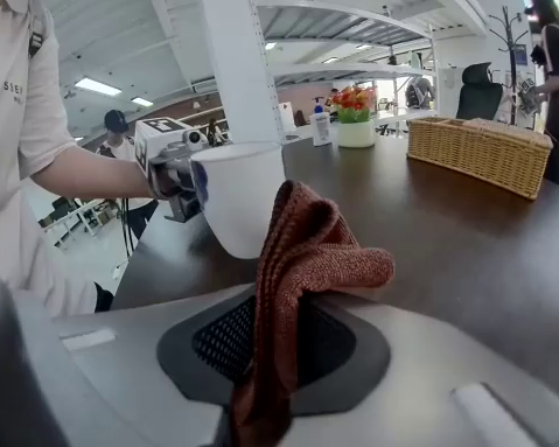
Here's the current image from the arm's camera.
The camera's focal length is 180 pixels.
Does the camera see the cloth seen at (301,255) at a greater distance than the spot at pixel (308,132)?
No
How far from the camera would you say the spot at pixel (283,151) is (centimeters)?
Around 64.8 centimeters
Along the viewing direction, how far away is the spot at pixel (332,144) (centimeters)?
Around 59.1 centimeters
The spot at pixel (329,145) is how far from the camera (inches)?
Around 22.9 inches
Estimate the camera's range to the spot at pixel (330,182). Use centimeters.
Around 34.5 centimeters
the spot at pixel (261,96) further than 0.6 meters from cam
Yes
